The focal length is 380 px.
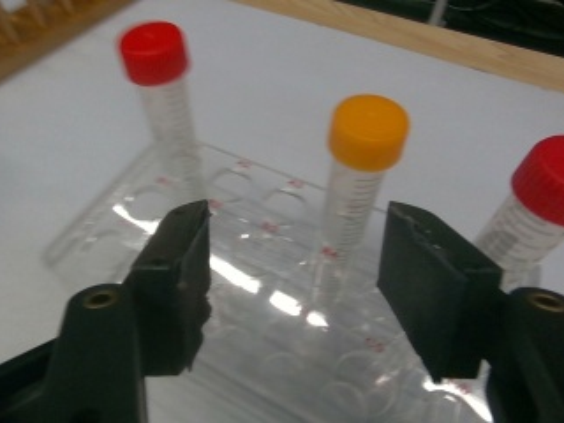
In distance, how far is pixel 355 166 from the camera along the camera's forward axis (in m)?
0.105

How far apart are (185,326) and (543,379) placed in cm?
5.7

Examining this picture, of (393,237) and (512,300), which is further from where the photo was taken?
(393,237)

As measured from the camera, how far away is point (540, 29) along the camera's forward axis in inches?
62.57

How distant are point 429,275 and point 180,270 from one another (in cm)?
5.0

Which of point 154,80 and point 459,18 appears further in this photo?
point 459,18

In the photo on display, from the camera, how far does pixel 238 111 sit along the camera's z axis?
0.290 meters

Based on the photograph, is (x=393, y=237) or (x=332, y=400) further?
(x=332, y=400)

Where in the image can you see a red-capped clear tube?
[163,97]

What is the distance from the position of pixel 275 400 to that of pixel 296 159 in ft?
0.497

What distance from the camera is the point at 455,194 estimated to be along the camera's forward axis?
0.815 ft

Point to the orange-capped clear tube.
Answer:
[356,189]

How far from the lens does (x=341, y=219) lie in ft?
0.422

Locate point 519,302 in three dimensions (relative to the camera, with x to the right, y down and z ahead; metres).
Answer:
(0.040, 0.015, 0.066)

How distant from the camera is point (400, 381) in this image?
0.577ft

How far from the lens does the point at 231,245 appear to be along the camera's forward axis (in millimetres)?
139

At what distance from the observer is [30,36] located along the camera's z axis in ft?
1.038

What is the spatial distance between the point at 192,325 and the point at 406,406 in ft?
0.437

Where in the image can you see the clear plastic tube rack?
(256, 300)

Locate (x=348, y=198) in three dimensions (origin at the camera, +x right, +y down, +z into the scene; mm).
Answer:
(20, -4, 118)
